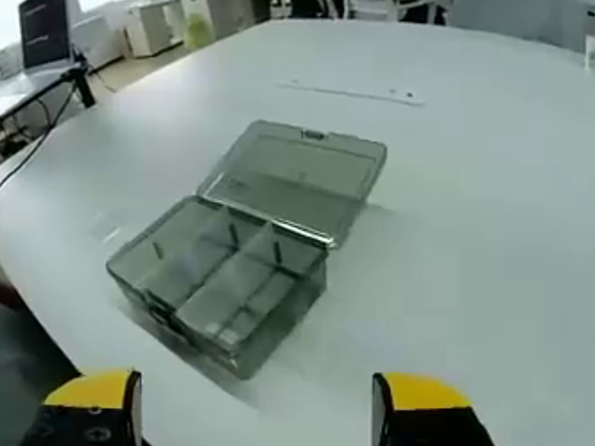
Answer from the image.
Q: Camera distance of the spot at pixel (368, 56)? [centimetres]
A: 79.2
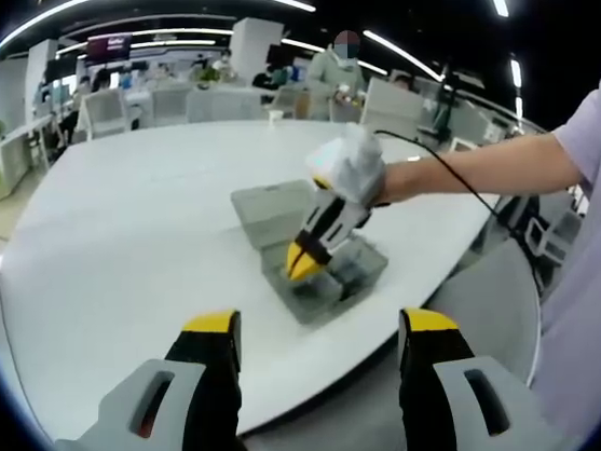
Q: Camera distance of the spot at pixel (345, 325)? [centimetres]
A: 29.1
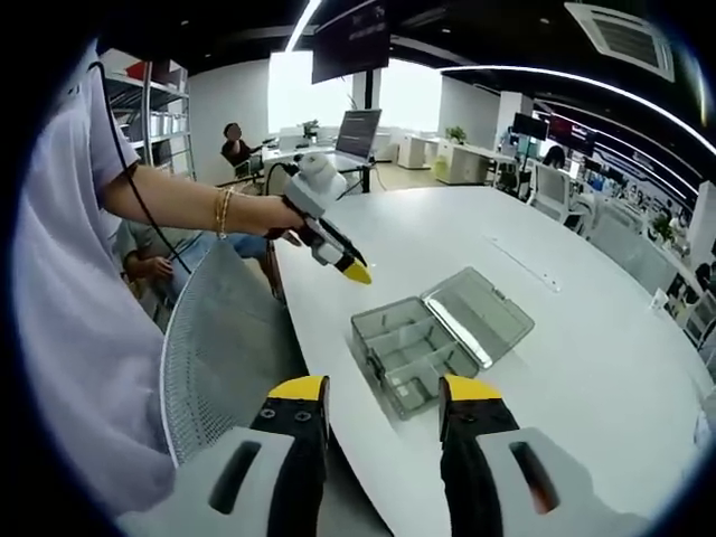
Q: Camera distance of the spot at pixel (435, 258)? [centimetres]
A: 55.9
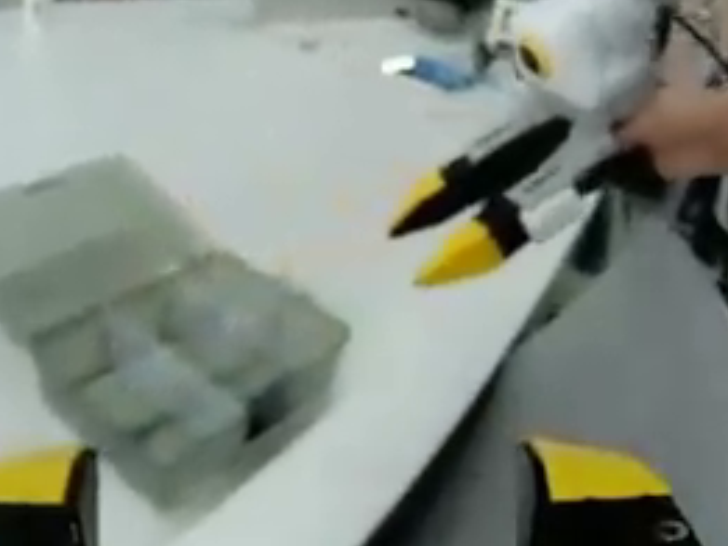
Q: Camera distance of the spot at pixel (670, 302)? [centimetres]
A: 33.0
